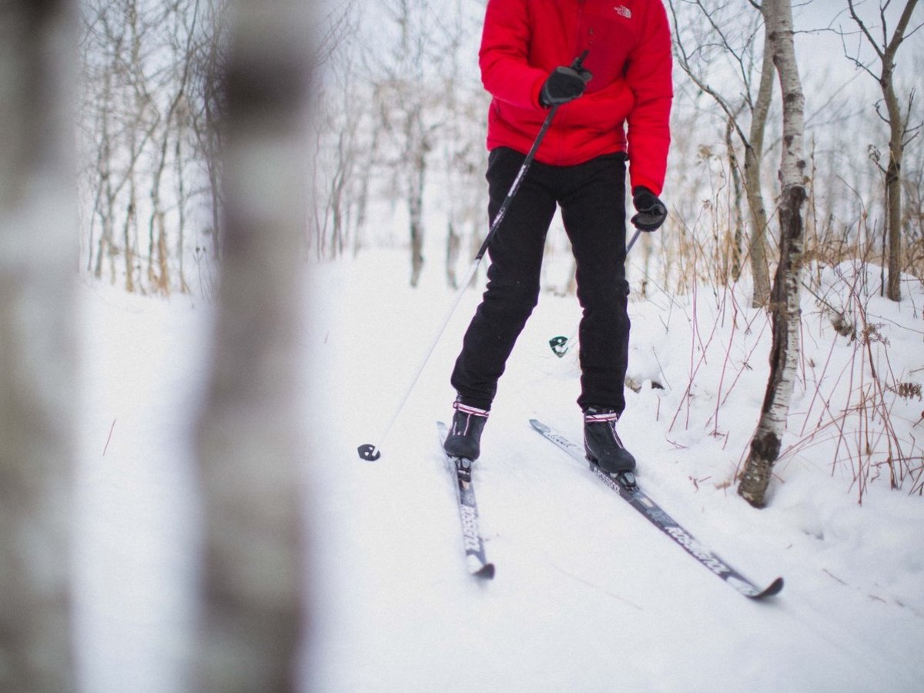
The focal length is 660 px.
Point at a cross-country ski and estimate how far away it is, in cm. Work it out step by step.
Location: (661, 518)
Edge pixels: (531, 419), (770, 596)
Span in pixels = sqrt((770 - 531)^2 + (596 - 419)^2) = 297 px
Real span ≈ 76.0 cm
Distance = focal length * real span / span in pixels = 660 * 76.0 / 297 = 168.9 cm
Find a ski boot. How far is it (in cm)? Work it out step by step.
Location: (465, 437)
Edge pixels: (461, 480), (468, 406)
Span in pixels = sqrt((468 - 461)^2 + (480 - 406)^2) = 74 px
Real span ≈ 22.7 cm
Distance = focal length * real span / span in pixels = 660 * 22.7 / 74 = 202.5 cm
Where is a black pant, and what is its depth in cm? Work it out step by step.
Location: (523, 266)
Edge pixels: (489, 408), (570, 166)
Span in pixels = sqrt((570 - 489)^2 + (408 - 166)^2) = 255 px
Real span ≈ 77.8 cm
Distance = focal length * real span / span in pixels = 660 * 77.8 / 255 = 201.4 cm
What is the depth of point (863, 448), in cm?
187.0
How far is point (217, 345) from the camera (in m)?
0.830
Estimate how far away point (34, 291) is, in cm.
94.0
